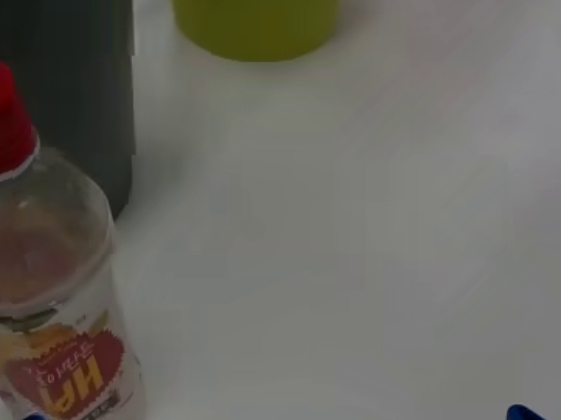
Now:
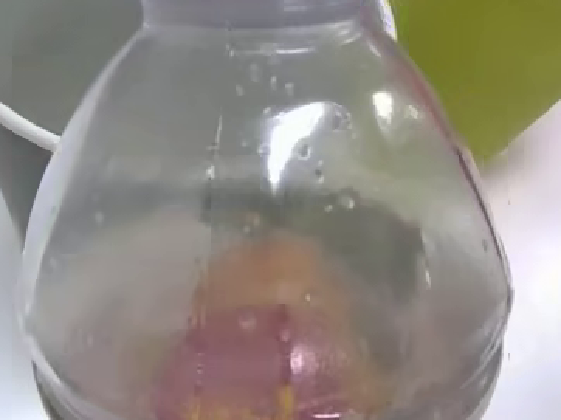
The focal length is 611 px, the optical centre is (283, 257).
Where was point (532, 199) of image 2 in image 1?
[397, 29]
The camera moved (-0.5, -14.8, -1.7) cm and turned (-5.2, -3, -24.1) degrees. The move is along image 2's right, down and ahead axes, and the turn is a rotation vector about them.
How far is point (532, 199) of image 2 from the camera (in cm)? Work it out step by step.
In image 1: (397, 29)
Lens distortion: small
Corrected for the turn = (397, 29) rotated by (5.2, 3, 24.1) degrees = (534, 39)
Parallax in y = 39 - 199 = -160 px
Pixels from centre = 39 - 257 = -218 px
Depth = (focal length * move down - pixels from centre * move ahead) / parallax = (611 * (-14.8) - (-218) * (-1.7)) / (-160) = (-9042.8 - 370.6) / (-160) = -9413.4 / (-160) = 58.8 cm
